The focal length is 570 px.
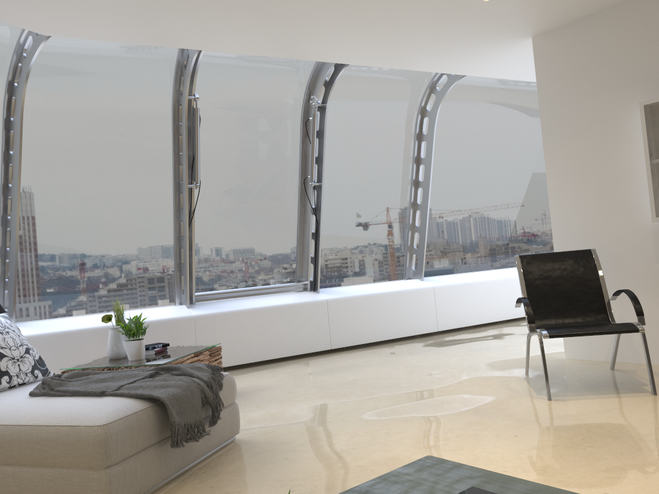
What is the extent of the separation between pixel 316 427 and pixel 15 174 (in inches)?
142

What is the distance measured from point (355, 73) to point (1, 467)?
515 centimetres

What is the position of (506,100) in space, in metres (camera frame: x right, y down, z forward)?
(2.39, -1.98, 7.72)

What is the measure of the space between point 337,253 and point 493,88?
2974mm

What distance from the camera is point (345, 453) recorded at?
3.06 meters

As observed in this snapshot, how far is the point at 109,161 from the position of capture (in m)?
5.66

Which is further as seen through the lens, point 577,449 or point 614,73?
point 614,73

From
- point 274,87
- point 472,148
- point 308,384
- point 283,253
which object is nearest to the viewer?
point 308,384

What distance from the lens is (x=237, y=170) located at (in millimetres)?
6301

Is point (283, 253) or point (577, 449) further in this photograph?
point (283, 253)

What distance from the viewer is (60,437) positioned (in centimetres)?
252

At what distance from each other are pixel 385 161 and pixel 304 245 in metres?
1.51

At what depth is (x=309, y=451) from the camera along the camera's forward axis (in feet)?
10.3

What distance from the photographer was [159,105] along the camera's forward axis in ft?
18.9

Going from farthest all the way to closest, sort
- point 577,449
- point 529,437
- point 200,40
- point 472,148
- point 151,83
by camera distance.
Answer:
point 472,148 > point 151,83 > point 200,40 > point 529,437 > point 577,449

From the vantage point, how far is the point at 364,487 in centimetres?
254

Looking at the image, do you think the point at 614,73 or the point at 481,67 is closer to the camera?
the point at 614,73

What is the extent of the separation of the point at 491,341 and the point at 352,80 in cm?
335

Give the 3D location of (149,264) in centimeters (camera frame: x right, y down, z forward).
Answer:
(-191, 18, 607)

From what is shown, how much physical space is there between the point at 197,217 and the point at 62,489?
3951 mm

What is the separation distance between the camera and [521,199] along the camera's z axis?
8430 mm

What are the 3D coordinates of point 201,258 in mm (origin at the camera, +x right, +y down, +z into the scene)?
(-1422, 125, 6321)

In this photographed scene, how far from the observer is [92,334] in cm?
540
